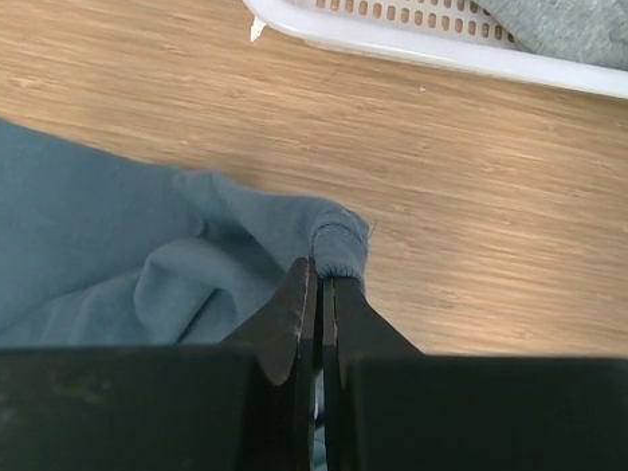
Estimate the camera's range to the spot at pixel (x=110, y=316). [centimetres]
30.5
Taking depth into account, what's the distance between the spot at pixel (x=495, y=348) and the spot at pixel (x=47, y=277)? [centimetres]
28.5
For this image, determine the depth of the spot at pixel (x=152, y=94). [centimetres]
32.9
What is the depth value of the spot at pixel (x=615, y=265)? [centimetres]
36.0
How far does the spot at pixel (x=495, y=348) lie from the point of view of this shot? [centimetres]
34.7
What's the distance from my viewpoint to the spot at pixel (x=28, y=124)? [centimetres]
32.1
